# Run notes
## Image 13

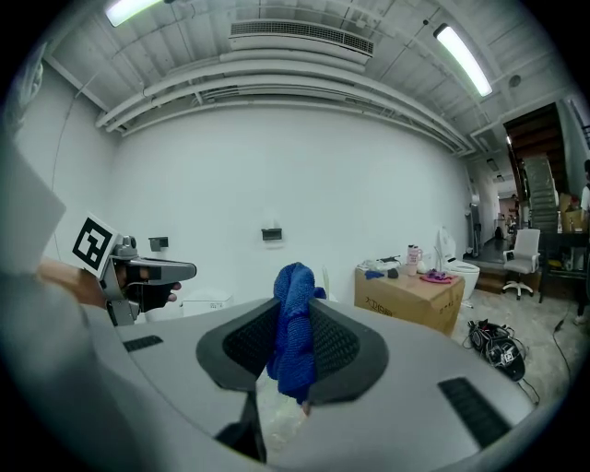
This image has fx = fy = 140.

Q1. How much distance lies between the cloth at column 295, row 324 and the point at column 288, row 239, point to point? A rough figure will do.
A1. 43 inches

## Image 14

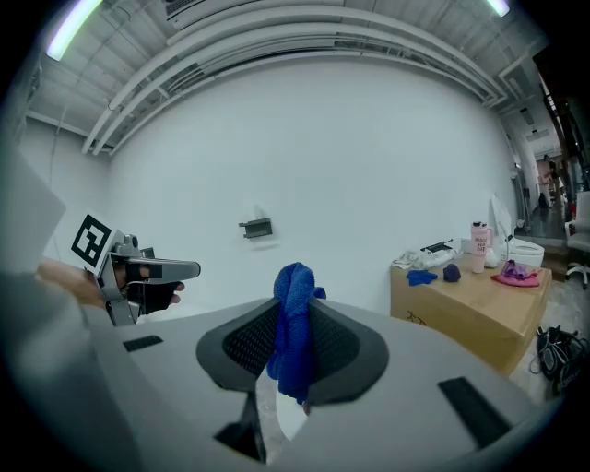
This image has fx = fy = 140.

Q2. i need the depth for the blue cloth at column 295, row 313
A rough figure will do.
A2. 4 inches

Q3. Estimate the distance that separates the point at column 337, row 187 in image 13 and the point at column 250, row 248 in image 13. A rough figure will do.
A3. 38 inches

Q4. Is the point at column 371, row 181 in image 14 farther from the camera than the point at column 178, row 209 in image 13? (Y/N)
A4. N

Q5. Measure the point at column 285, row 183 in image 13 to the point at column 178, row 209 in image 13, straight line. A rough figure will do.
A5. 40 inches

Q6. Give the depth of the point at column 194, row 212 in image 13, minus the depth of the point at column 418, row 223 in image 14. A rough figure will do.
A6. 12 inches

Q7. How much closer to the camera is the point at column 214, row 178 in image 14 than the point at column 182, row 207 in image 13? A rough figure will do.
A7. 10 inches

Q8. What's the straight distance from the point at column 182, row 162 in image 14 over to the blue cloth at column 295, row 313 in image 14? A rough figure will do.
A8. 49 inches

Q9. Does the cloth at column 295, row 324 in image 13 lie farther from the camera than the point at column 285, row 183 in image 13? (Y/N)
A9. N

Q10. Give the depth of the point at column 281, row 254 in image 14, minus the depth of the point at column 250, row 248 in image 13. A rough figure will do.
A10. -13 inches

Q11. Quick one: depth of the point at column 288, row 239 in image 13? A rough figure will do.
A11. 47 inches

